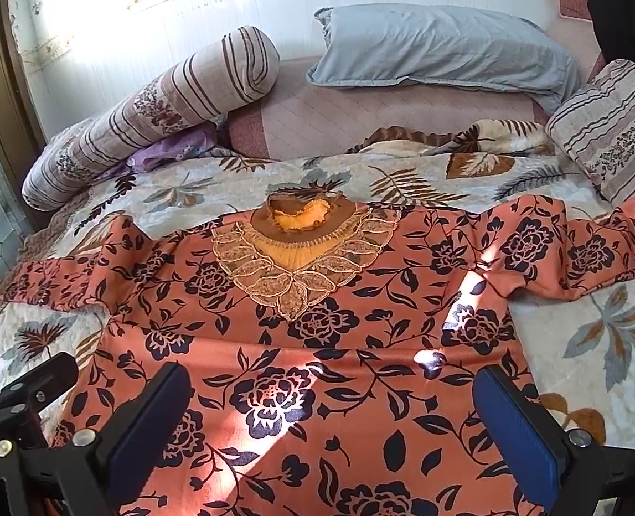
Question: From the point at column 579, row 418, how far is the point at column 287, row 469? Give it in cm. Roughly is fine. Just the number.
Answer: 26

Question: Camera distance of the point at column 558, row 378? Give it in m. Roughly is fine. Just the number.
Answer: 0.25

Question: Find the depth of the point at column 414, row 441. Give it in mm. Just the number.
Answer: 231

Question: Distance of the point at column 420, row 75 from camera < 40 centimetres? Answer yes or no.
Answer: No.

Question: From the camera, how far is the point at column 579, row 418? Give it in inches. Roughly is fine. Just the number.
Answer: 8

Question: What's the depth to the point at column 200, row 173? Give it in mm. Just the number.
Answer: 697

